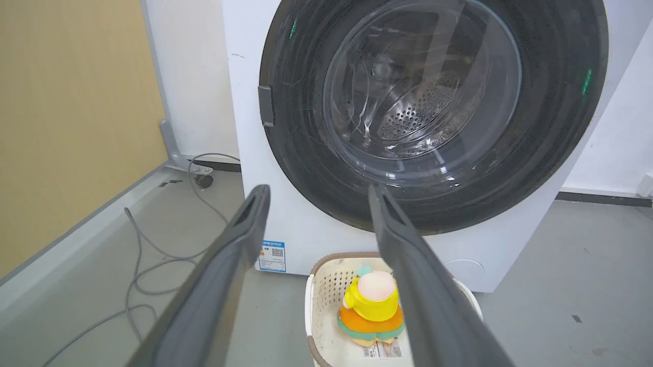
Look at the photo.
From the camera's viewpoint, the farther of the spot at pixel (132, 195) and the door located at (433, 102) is the spot at pixel (132, 195).
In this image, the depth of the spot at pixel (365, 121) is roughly 46.3 centimetres.
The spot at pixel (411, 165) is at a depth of 49.4 centimetres.
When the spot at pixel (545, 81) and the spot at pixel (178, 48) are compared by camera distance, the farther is the spot at pixel (178, 48).
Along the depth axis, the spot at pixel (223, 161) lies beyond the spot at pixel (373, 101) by 66.6 centimetres.
